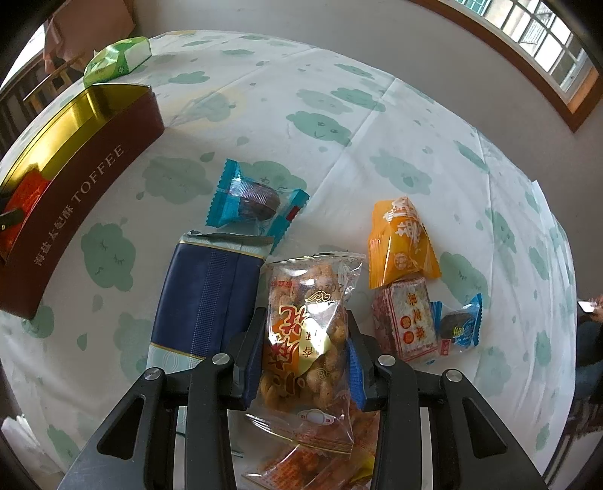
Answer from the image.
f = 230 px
Is the spot at pixel (147, 236) at less than 6 centimeters from the camera? Write 1 for yes and 0 for no.
0
From the camera, how far is the spot at pixel (460, 240)? A rough figure will do. Reply in plain English.
Close to 18 centimeters.
Depth-wise, which is further back, the spot at pixel (332, 128) or the spot at pixel (194, 154)? Reply in plain English.
The spot at pixel (332, 128), by depth.
What's the range from the camera to the spot at pixel (327, 157)? A rough figure will do. Reply in plain English.
I'd estimate 19 centimeters.
What is the depth value of the spot at pixel (434, 187)? A rough figure will do. Reply in plain English.
It's 20 centimeters away.
What distance is the spot at pixel (301, 176) from the camera at? A rough figure will do. Reply in plain English.
About 17 centimeters.
